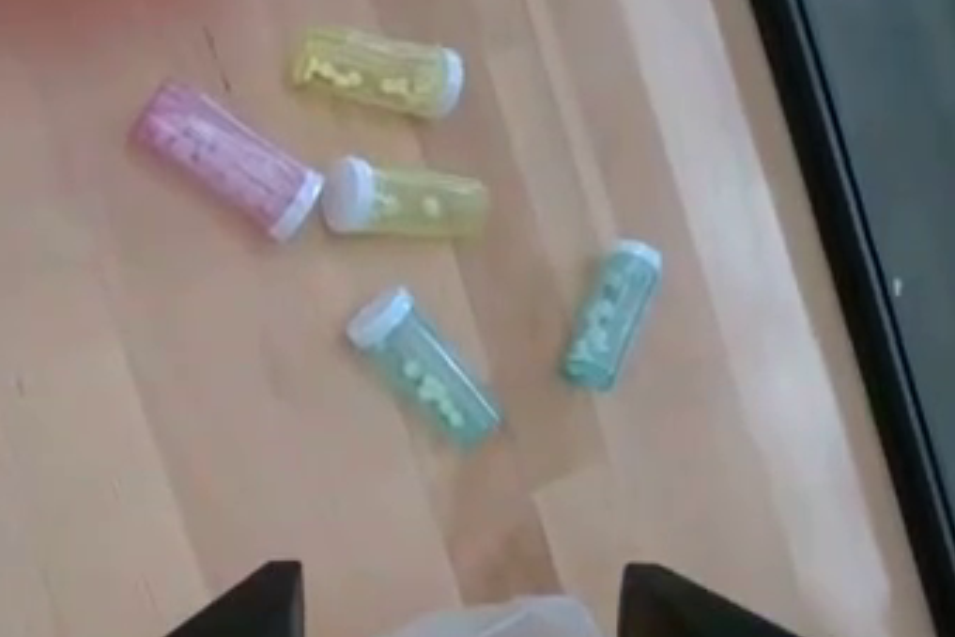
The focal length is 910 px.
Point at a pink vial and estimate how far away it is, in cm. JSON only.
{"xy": [187, 131], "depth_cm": 29.7}
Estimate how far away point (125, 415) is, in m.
0.29
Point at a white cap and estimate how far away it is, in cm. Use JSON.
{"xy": [381, 314], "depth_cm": 32.0}
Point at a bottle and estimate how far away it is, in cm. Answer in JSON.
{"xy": [421, 367], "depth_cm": 33.0}
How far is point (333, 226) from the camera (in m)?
0.33
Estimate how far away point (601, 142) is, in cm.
41.1
